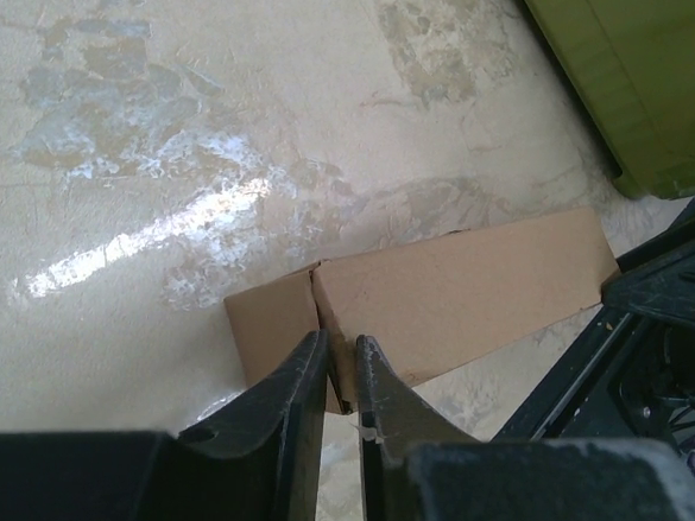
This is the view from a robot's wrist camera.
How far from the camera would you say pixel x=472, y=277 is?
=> Pixel x=472, y=277 lies at roughly 7.4 in from the camera.
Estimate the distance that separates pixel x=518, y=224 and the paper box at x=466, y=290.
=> The segment joining pixel x=518, y=224 and the paper box at x=466, y=290 has a length of 2.0 in.
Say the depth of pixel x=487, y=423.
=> Along the camera's viewing axis, pixel x=487, y=423 is 12.1 in out.
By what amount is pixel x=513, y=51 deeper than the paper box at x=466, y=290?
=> The depth of pixel x=513, y=51 exceeds that of the paper box at x=466, y=290 by 8.2 in.
